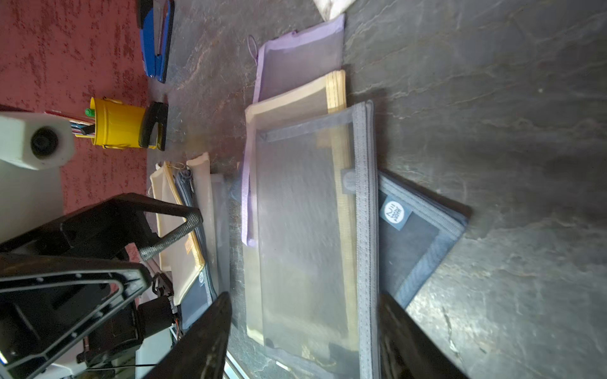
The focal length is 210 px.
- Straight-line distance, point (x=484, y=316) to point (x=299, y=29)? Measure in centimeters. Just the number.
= 27.9
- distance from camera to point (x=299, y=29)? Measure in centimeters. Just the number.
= 22.8
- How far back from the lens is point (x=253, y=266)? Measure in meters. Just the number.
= 0.292
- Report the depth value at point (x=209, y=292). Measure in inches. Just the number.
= 11.9
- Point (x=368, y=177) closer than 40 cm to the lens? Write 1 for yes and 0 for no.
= 1
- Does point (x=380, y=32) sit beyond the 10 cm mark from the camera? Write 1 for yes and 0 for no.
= 1
